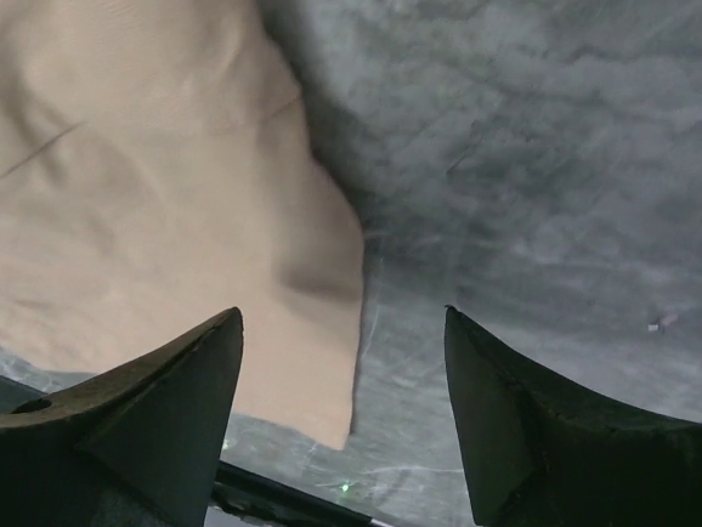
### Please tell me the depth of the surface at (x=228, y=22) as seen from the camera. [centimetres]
That's 10.0 cm.

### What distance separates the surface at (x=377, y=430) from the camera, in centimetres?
Approximately 23.5 cm.

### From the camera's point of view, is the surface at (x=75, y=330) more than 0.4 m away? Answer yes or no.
No

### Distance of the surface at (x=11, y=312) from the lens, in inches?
It's roughly 9.3 in from the lens.

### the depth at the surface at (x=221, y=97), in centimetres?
The surface at (x=221, y=97) sits about 11.2 cm away.

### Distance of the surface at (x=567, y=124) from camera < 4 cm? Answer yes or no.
No

